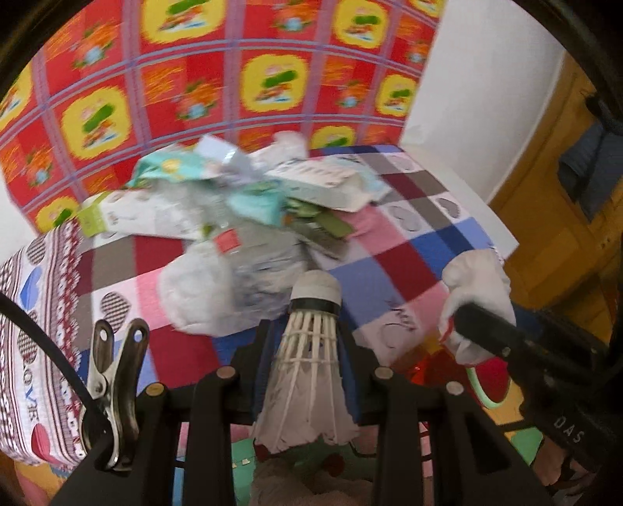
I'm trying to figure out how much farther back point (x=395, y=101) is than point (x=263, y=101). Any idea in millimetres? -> 95 mm
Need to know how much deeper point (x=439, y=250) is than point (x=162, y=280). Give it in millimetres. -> 108 mm
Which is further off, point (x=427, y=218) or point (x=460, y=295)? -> point (x=427, y=218)
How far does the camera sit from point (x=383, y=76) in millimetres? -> 354 mm
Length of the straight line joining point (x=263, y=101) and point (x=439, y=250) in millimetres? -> 375 mm
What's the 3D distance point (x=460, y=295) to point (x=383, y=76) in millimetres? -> 479 mm
